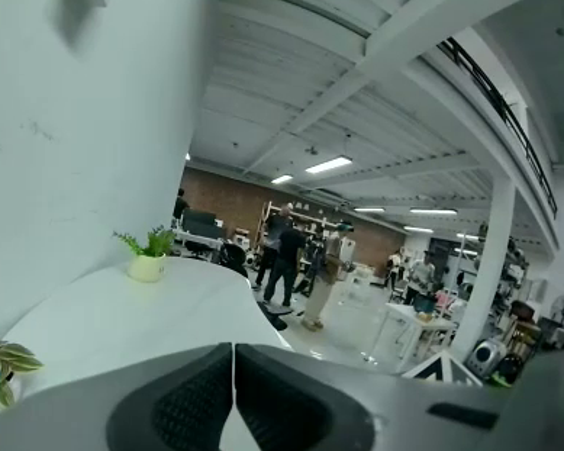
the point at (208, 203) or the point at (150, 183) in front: The point at (150, 183)
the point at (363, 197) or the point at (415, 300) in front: The point at (415, 300)
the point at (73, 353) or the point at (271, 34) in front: The point at (73, 353)
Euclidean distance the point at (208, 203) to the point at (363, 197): 3.6 m
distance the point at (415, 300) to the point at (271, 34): 3.2 m
